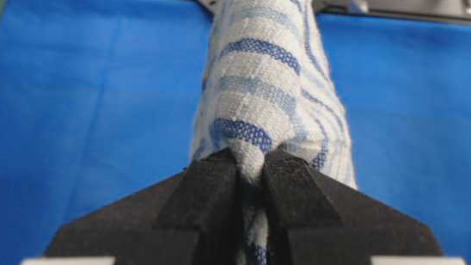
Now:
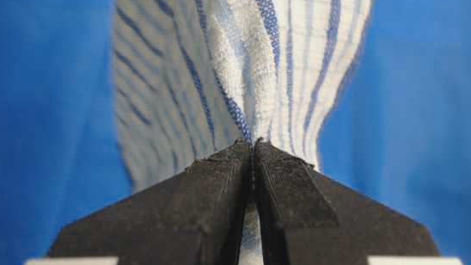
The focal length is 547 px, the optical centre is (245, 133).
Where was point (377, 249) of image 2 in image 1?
on the gripper
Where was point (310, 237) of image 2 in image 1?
on the gripper
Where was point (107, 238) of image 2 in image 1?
on the gripper
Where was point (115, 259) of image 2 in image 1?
on the gripper
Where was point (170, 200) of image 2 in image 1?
on the gripper
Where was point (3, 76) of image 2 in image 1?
out of view
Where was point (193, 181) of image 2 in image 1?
on the gripper
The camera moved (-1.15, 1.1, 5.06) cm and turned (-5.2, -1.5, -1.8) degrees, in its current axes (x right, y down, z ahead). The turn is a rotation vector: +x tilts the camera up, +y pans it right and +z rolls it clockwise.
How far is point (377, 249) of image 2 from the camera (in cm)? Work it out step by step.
Same point in image 1: it moves with the camera, so can't triangulate
Depth by eye ≈ 8.9 cm
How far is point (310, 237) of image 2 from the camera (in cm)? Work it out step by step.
Same point in image 1: it moves with the camera, so can't triangulate
Depth by eye ≈ 9.1 cm
